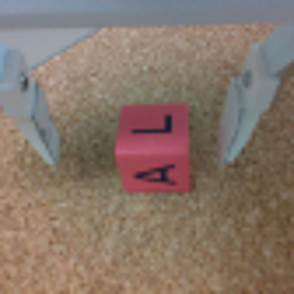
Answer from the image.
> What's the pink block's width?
0.03 metres
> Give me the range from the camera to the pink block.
0.18 metres
